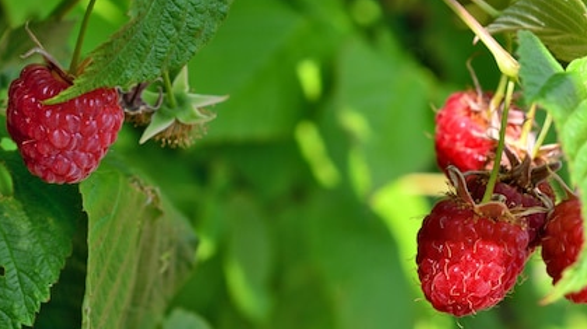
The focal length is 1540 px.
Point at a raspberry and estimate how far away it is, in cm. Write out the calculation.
Position in the image: (60, 125)
Endpoints: (10, 87), (101, 157)
Size in the image = √((101 - 10)² + (157 - 87)²) = 115 px
Physical size ≈ 1.9 cm
Distance = focal length × physical size / size in the image = 1540 × 1.9 / 115 = 25.4 cm
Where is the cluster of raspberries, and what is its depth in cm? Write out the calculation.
Position in the image: (500, 223)
Endpoints: (475, 91), (506, 293)
Size in the image = √((506 - 475)² + (293 - 91)²) = 204 px
Physical size ≈ 3.4 cm
Distance = focal length × physical size / size in the image = 1540 × 3.4 / 204 = 25.7 cm
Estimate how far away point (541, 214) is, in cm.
25.9
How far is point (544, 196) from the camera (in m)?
0.26
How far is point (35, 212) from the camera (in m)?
0.26
